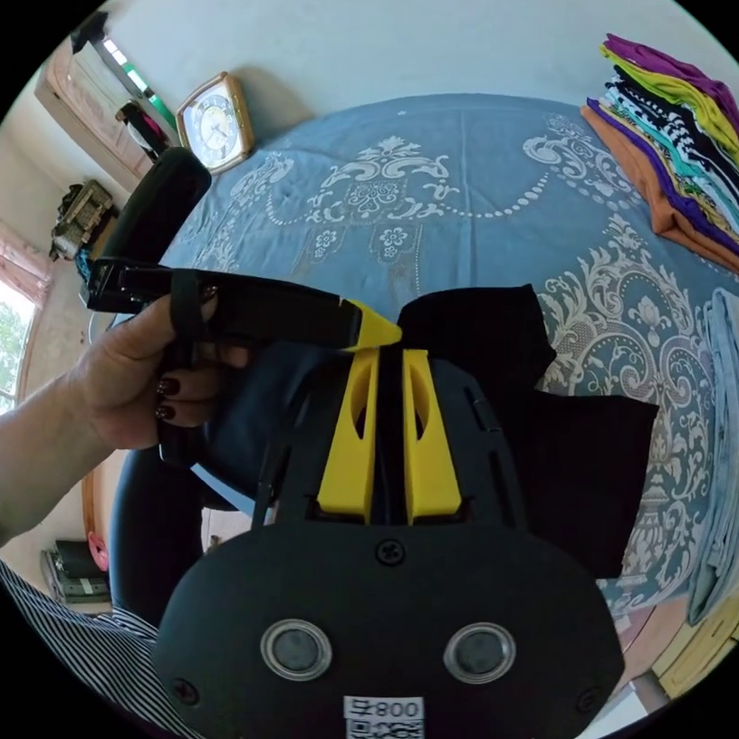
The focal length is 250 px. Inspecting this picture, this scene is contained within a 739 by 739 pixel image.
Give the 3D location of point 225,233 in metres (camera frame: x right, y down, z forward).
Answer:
(-0.377, -0.342, 0.544)

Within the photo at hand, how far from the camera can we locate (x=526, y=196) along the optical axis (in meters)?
0.309

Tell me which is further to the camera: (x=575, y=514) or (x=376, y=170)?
(x=376, y=170)

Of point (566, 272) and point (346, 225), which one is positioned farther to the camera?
point (346, 225)

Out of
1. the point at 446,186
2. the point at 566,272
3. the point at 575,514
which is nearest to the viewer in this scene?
the point at 575,514

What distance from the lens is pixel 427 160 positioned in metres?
0.403

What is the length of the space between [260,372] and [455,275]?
31.3cm

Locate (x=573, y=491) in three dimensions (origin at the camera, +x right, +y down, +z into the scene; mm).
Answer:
(202, 127, 187)

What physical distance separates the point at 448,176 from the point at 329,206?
0.235m

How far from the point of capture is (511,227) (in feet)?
1.001

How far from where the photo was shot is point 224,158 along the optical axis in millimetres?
740

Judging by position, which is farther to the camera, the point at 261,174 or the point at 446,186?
the point at 261,174

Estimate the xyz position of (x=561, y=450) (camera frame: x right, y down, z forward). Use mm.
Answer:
(193, 85, 204)

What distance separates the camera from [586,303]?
0.240 meters

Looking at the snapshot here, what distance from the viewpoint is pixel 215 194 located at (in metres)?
0.696

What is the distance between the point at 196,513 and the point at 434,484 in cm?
58.1

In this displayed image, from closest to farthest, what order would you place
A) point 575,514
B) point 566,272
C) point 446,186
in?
point 575,514 < point 566,272 < point 446,186

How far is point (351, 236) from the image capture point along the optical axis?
0.394 metres

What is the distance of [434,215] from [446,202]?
0.131 ft

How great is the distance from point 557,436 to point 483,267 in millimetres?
231

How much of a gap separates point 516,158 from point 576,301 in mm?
343

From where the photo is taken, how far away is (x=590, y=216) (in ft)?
0.853

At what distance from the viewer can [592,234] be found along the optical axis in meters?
0.253
